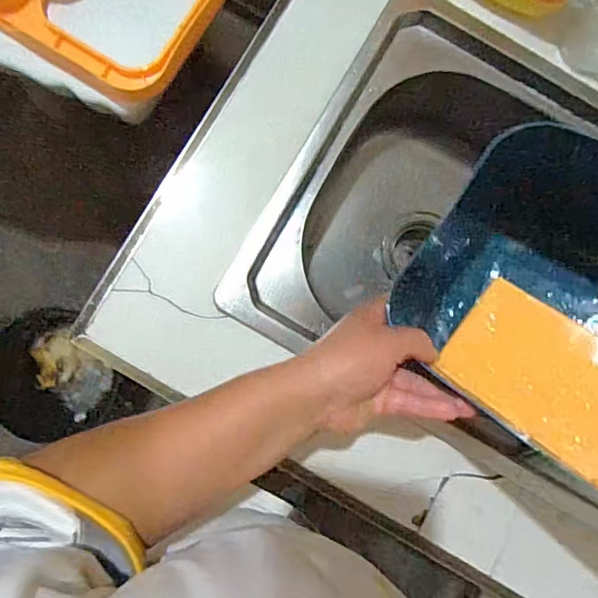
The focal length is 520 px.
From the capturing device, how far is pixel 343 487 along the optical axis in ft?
1.752

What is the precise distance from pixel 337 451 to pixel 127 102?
0.404m

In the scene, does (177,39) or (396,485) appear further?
(396,485)

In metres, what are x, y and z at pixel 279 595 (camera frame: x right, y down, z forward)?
(-0.011, 0.137, 0.269)

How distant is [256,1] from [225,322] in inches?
15.02

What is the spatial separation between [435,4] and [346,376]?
0.423 m

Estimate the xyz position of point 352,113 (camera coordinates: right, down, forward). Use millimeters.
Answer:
(56, -198, 538)

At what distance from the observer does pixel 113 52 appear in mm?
538

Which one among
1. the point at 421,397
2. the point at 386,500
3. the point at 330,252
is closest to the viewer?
the point at 421,397

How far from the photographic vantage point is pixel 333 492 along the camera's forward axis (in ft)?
1.751

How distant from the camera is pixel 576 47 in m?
0.561

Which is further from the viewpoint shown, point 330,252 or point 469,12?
point 330,252

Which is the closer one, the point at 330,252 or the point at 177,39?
the point at 177,39

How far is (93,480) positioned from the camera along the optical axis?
32.0 cm

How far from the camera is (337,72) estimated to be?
53.4 cm

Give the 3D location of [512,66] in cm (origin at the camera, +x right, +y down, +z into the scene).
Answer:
(23.3, -25.9, 56.9)

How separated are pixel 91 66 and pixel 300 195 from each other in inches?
9.80

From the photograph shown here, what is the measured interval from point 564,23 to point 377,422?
460 mm

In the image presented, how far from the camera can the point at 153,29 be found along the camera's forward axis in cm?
53.1

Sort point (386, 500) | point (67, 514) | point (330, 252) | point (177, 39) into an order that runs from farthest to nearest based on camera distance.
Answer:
point (330, 252)
point (386, 500)
point (177, 39)
point (67, 514)

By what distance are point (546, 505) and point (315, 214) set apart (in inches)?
15.52

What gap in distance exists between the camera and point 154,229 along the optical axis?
495 millimetres

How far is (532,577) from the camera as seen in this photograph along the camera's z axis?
0.567 metres
